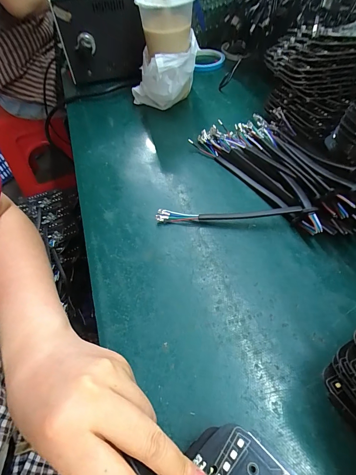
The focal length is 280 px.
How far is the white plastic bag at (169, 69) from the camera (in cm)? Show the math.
Endpoints: (192, 29), (134, 104)
True span ≈ 14.8 cm
Span in the image = √((192 - 134)² + (104 - 29)²) = 95 px
Depth = focal length × true span / span in the image = 280 × 14.8 / 95 = 43.6 cm
